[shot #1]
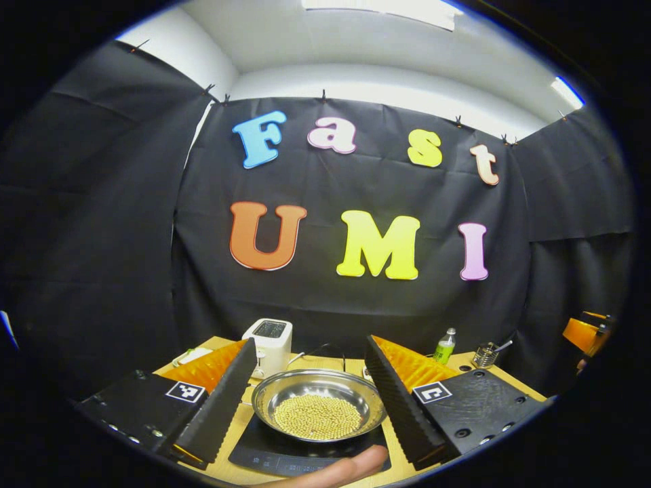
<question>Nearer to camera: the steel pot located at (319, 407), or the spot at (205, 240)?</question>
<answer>the steel pot located at (319, 407)</answer>
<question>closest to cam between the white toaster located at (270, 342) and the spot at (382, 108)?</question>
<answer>the white toaster located at (270, 342)</answer>
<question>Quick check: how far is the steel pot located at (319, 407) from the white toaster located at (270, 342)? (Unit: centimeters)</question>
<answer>~23.1 centimetres</answer>
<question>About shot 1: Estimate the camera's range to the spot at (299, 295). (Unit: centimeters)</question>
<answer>~83.1 centimetres</answer>
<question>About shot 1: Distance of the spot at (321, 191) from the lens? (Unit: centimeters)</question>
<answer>~87.9 centimetres</answer>
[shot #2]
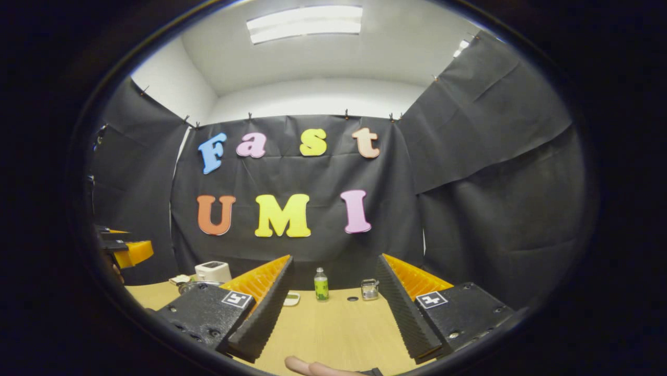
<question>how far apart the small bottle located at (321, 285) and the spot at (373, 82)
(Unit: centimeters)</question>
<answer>~306.9 centimetres</answer>
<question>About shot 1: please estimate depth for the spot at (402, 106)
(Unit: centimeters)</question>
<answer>~101.8 centimetres</answer>
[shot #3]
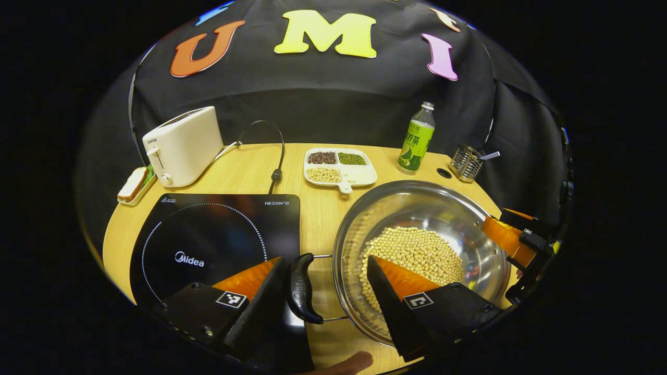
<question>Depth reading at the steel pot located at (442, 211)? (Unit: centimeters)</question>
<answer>~22.1 centimetres</answer>
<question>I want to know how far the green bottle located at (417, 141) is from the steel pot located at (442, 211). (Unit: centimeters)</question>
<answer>~19.3 centimetres</answer>
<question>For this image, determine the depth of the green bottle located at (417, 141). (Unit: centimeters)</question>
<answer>~32.3 centimetres</answer>
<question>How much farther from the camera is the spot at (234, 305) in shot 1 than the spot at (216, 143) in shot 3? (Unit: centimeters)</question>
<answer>42.7 centimetres</answer>
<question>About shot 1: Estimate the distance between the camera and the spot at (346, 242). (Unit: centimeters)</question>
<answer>~86.3 centimetres</answer>
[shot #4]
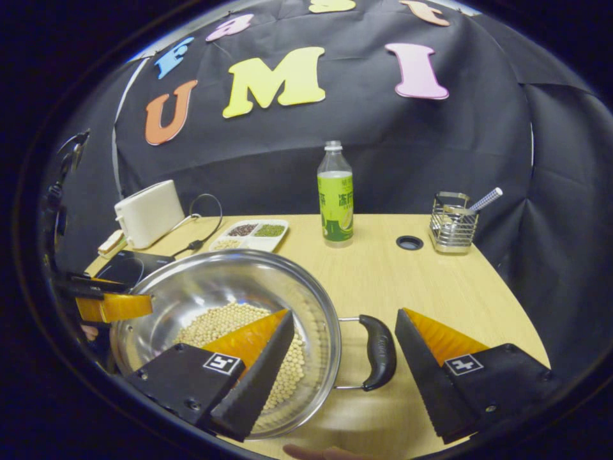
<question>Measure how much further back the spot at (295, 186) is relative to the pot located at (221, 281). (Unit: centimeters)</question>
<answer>~38.8 centimetres</answer>
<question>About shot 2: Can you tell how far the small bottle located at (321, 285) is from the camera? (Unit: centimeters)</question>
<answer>~63.0 centimetres</answer>
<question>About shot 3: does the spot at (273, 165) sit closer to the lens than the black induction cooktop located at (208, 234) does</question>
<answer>no</answer>
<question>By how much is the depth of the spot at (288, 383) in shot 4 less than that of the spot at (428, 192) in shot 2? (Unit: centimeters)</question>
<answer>82.0 centimetres</answer>
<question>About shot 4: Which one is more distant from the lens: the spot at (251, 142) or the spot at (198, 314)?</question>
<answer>the spot at (251, 142)</answer>
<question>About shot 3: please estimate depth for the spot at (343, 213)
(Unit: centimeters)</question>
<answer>~26.1 centimetres</answer>
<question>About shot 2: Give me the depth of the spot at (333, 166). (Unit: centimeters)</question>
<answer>~119.9 centimetres</answer>
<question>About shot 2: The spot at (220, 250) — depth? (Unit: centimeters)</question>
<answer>~84.8 centimetres</answer>
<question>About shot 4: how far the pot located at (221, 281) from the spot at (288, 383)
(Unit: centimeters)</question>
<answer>~18.0 centimetres</answer>
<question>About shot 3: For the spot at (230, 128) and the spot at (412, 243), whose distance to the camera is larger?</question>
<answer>the spot at (230, 128)</answer>
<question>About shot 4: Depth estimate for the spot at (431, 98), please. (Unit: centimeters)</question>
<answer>~41.6 centimetres</answer>
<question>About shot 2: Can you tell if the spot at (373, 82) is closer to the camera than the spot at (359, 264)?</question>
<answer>no</answer>
